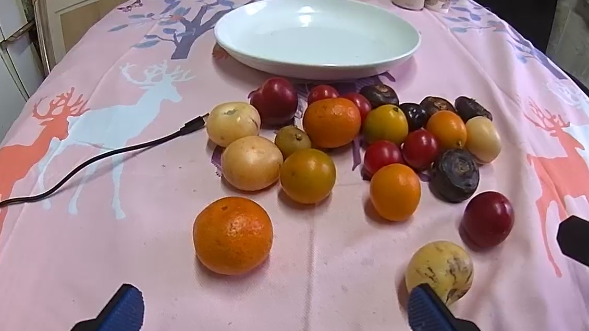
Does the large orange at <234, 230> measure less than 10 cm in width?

Yes

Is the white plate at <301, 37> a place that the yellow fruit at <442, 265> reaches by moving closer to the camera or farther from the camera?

farther

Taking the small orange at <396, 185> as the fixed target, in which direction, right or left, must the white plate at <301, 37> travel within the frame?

right

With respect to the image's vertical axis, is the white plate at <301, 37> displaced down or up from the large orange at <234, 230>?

up

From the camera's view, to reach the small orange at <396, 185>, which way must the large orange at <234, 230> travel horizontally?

right

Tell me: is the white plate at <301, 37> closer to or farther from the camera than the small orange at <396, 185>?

farther

